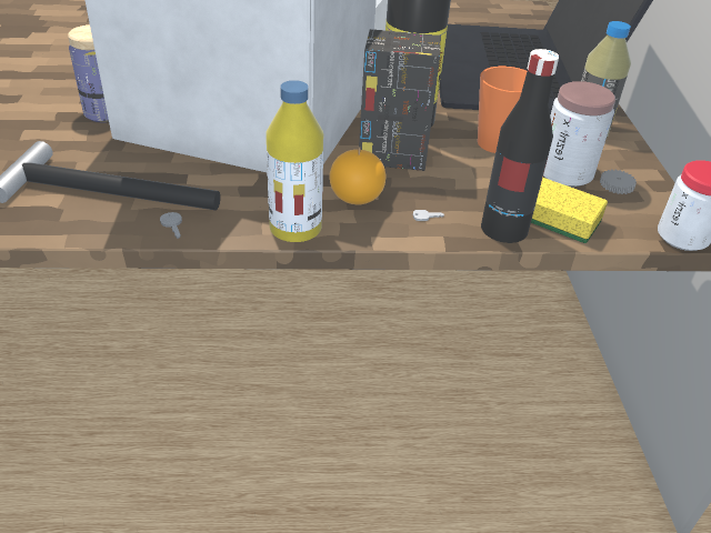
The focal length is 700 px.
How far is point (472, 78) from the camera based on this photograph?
3.938 feet

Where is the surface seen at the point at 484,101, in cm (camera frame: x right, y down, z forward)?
(18.3, -23.3, 99.4)

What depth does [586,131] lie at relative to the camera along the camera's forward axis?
3.000ft

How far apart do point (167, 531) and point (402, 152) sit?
808 mm

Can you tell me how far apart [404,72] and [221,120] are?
0.250 meters

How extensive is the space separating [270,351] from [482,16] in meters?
0.863

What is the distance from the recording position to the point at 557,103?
93.2cm

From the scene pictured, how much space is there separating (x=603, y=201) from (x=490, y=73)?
262 millimetres

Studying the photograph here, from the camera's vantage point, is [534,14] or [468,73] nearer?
[468,73]

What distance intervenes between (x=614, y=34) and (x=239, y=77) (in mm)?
530

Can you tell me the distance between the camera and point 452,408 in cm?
151.2

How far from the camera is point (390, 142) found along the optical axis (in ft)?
3.170

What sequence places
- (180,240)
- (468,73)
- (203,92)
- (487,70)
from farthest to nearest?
(468,73) → (487,70) → (203,92) → (180,240)

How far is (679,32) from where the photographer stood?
1.316 metres

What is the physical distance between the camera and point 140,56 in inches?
35.97

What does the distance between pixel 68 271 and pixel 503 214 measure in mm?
1309

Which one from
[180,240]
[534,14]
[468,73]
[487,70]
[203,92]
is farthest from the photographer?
[534,14]

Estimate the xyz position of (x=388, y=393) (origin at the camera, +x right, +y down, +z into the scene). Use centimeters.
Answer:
(7.2, 27.8, 153.4)

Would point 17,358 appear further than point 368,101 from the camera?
Yes

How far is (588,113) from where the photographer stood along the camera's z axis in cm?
90.2

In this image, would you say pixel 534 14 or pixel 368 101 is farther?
pixel 534 14

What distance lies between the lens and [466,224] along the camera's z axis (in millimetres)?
897

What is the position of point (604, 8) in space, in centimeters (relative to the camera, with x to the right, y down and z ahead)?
(40.6, -42.0, 114.3)
